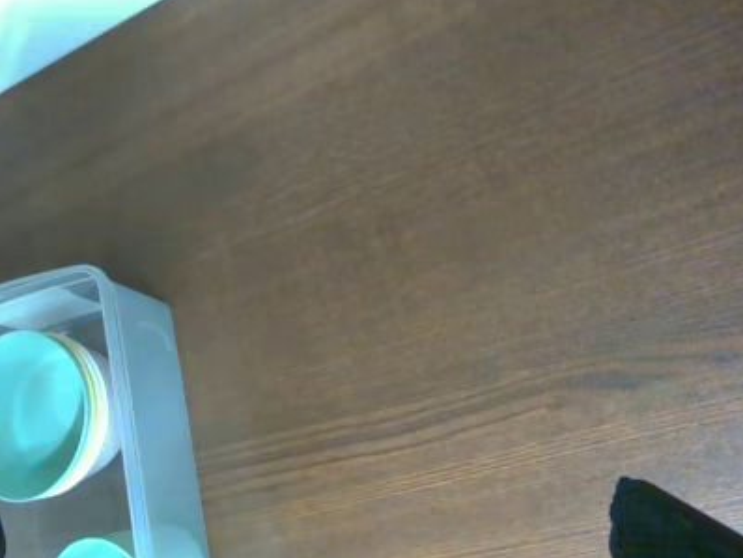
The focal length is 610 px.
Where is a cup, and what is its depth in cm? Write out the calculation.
Location: (38, 437)
Endpoints: (23, 332), (44, 496)
Apparent size = sqrt((44 - 23)^2 + (496 - 332)^2) = 165 px
Real size: about 11.8 cm
Distance = focal length * real size / apparent size = 610 * 11.8 / 165 = 43.6 cm
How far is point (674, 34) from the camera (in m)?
0.379
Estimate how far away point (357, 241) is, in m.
0.433
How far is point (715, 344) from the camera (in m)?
0.345
